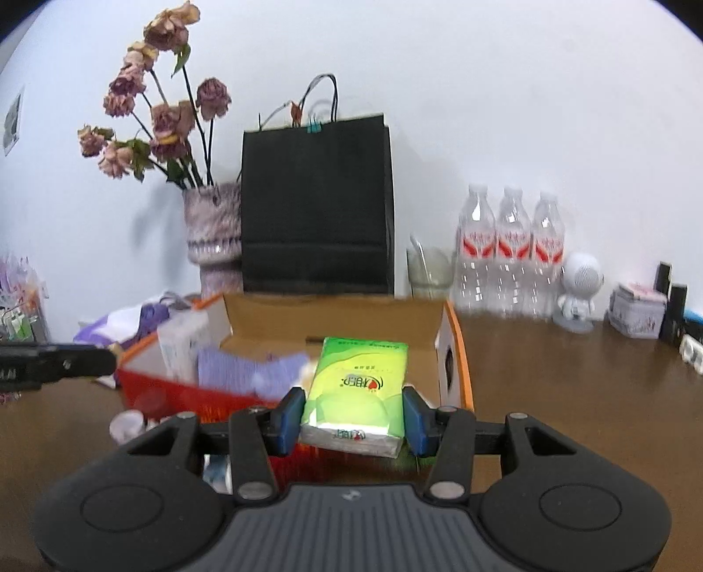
what is distance of the spot at 382,429 to the camera about 0.114 metres
How far back from the lens is the spot at 274,437? about 0.089 metres
Could you work out the distance between the spot at 425,225 and the spot at 409,45? about 0.349 metres
Is the spot at 150,346 less than 0.2 metres away from where the picture was taken? (yes/no) no
Checking: how far is the spot at 361,69 from the spot at 150,346? about 0.561 metres
